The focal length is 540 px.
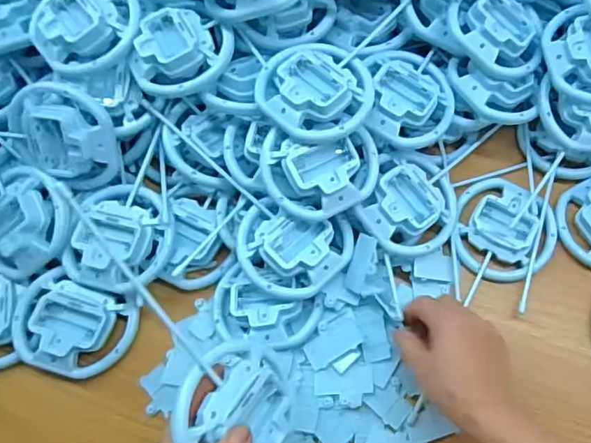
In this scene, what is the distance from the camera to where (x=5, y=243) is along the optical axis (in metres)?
0.557

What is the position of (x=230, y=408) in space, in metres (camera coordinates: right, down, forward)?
(-0.042, 0.130, 0.399)

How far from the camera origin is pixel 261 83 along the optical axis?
494mm

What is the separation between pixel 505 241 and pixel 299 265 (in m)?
0.200

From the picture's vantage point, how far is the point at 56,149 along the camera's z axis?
55.0cm

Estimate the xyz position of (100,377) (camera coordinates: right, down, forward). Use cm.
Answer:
(-17.4, 14.5, 55.4)

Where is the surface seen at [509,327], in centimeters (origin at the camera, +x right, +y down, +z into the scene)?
(20.6, 10.2, 49.2)

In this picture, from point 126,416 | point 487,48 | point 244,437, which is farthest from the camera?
point 126,416

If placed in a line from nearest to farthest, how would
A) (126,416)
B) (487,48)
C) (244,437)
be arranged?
(244,437)
(487,48)
(126,416)

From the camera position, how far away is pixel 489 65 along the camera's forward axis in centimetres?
47.8

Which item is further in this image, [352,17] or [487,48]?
[352,17]

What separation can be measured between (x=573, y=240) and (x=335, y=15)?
13.02 inches

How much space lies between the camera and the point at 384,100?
49.7cm

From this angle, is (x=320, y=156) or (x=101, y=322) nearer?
(x=320, y=156)

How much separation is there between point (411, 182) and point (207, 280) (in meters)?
0.224

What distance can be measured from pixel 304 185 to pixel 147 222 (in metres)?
0.161

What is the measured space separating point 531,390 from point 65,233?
458mm

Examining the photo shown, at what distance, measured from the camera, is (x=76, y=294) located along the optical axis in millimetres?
548

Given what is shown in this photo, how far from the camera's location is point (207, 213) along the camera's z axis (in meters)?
0.568

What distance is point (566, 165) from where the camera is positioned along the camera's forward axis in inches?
20.55

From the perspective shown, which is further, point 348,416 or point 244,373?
point 348,416

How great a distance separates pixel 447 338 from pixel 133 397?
30.4 centimetres

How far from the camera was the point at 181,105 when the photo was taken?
22.66 inches
